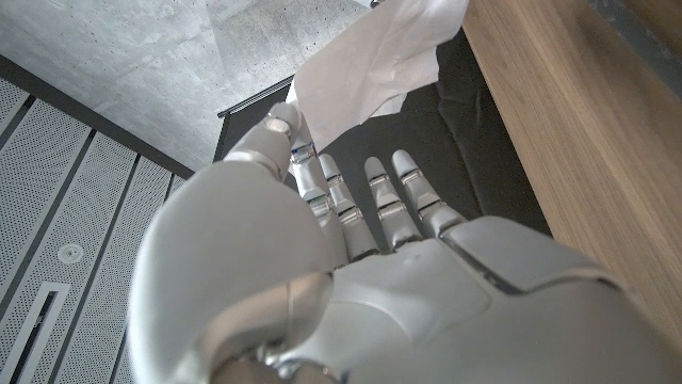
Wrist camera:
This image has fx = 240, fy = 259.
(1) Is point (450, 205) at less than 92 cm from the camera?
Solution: yes
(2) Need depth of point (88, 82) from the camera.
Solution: 101.2 cm
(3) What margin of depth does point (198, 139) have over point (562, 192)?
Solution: 97.6 cm
